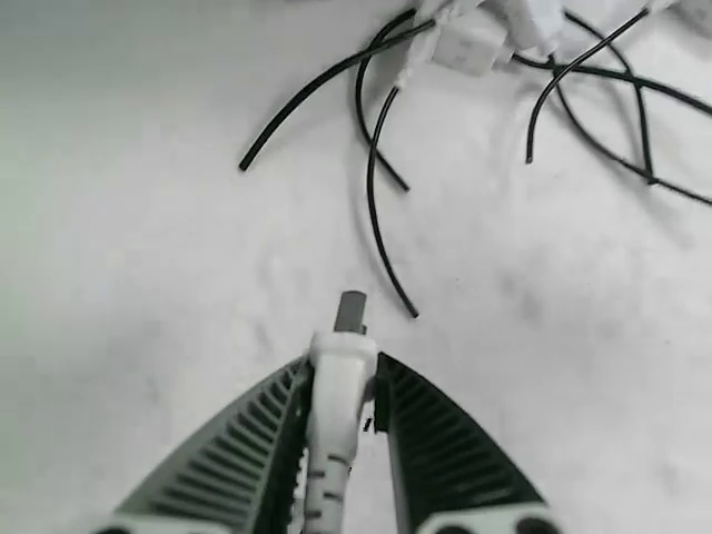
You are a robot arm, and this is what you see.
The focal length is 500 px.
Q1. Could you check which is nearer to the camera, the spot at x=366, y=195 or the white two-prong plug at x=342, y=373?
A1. the white two-prong plug at x=342, y=373

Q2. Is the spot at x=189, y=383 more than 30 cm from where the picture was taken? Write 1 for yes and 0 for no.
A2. 0

